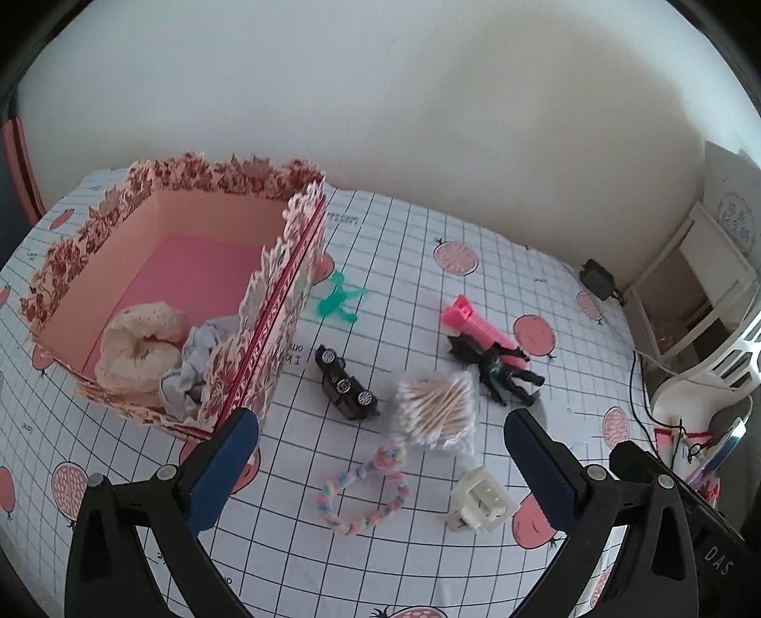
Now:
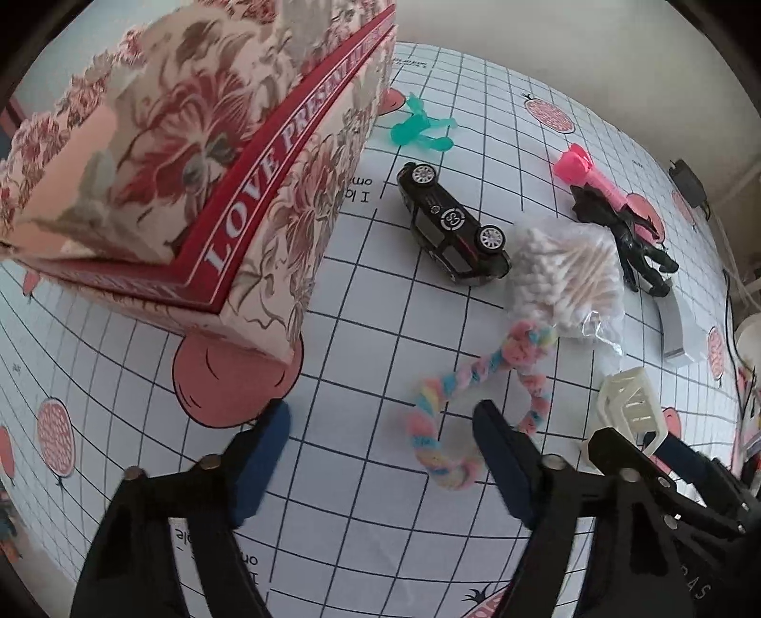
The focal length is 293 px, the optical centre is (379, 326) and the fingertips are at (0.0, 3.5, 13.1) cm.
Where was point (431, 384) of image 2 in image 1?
[331, 479]
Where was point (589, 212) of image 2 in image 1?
[463, 352]
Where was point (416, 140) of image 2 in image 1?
[335, 313]
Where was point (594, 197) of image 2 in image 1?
[466, 342]
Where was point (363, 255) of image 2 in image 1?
[294, 402]
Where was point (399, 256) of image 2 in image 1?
[316, 403]
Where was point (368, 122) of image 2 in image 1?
[300, 307]
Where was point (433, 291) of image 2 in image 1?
[336, 425]
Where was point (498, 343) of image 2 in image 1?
[372, 456]
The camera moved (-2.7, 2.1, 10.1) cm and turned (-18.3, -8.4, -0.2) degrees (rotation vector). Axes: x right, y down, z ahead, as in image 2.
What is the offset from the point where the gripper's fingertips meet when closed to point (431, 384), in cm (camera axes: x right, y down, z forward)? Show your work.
In image 1: (331, 479)
Lens distortion: too large to triangulate
Depth ≈ 12.7 cm
Right of the camera = (x − centre x) × depth ÷ focal length = (431 − 379) × 12.7 ÷ 293 = 2.3 cm
Down from the camera = (y − centre y) × depth ÷ focal length = (384 − 326) × 12.7 ÷ 293 = 2.5 cm
Offset = (right, down, depth) − fingertips = (2.3, 2.5, 12.7) − (0.0, 3.5, 13.1) = (2.3, -1.0, -0.4) cm
If I closed now, would that point be between the fingertips? maybe
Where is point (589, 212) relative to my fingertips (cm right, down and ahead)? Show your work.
In image 1: (463, 352)
Lens distortion: too large to triangulate
Depth ≈ 14.1 cm
Right of the camera ≈ 13.4 cm
Down from the camera ≈ -7.3 cm
Offset = (right, down, depth) − fingertips = (13.4, -7.3, 14.1) − (0.0, 3.5, 13.1) = (13.4, -10.8, 1.0) cm
If I closed now, would that point be between the fingertips? no
